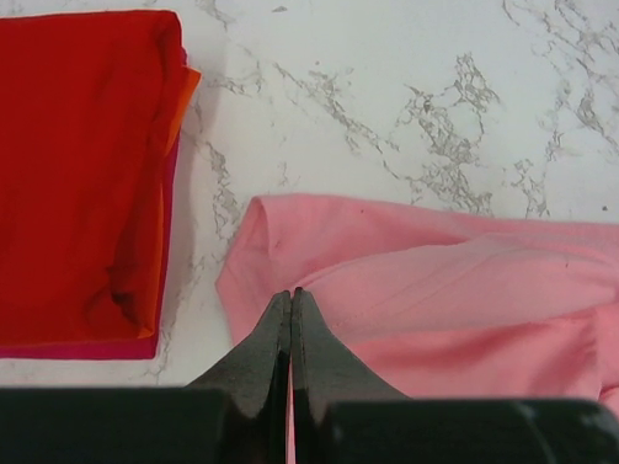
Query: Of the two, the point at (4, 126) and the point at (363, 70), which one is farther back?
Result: the point at (363, 70)
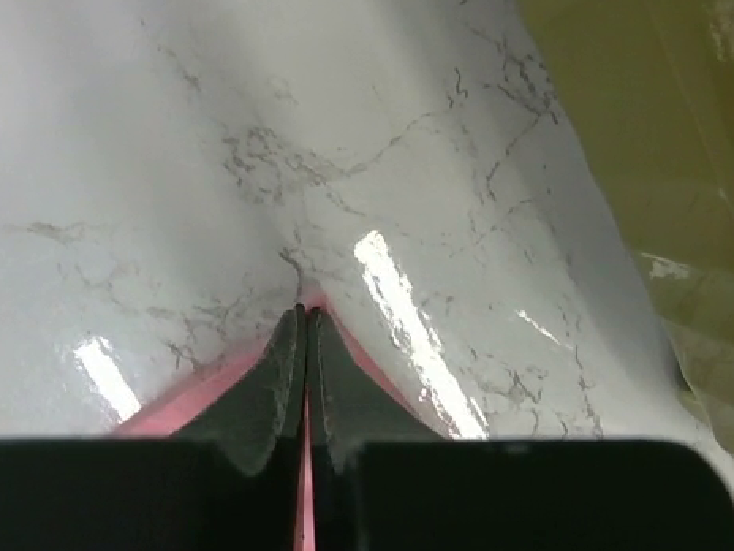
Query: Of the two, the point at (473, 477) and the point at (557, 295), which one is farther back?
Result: the point at (557, 295)
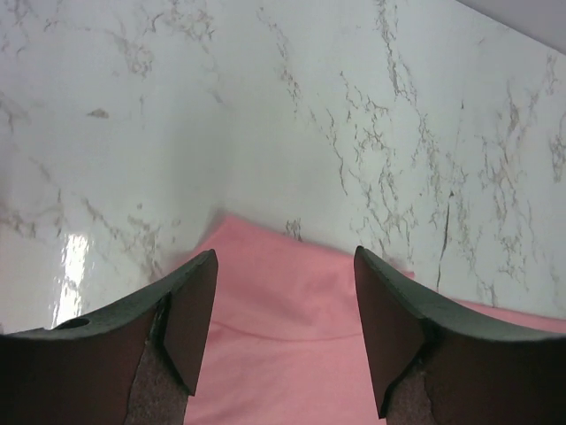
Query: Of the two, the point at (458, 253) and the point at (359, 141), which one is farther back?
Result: the point at (458, 253)
